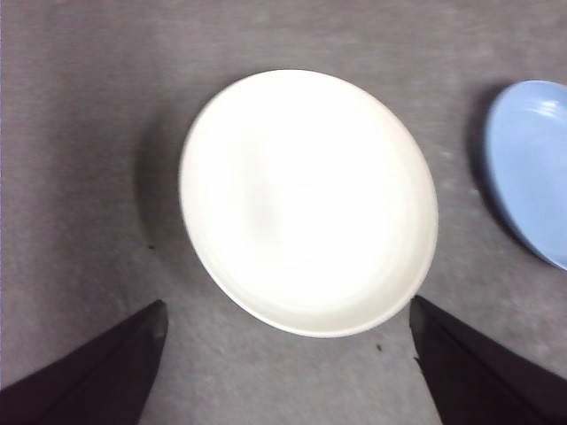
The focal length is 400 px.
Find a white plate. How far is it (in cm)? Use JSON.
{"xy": [310, 204], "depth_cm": 32.2}
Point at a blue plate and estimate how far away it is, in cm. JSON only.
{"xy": [526, 126], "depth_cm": 41.9}
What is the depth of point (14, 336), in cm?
23.8
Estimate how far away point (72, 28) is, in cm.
29.5
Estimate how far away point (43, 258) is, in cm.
25.3
